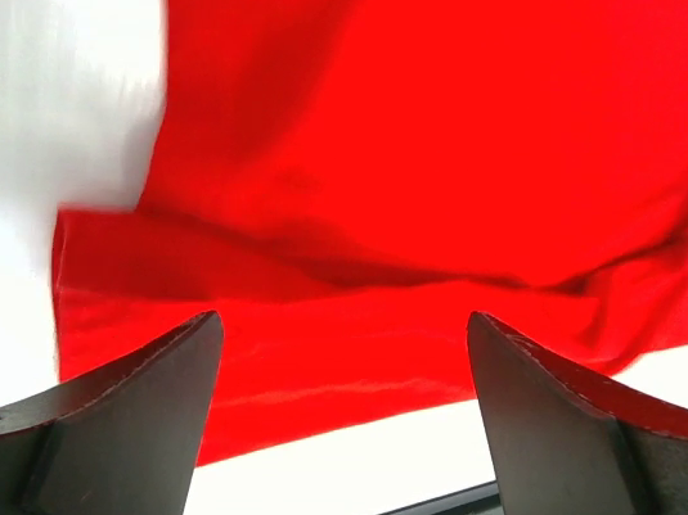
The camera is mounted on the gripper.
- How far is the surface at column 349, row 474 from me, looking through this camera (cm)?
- approximately 28.1 cm
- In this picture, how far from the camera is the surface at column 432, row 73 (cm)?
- approximately 16.6 cm
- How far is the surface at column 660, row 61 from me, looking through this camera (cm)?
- approximately 22.3 cm
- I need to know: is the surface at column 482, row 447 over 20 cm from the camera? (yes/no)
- yes
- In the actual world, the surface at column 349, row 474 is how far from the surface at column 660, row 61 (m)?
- approximately 0.257 m
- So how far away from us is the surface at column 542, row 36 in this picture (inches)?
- approximately 7.1 in
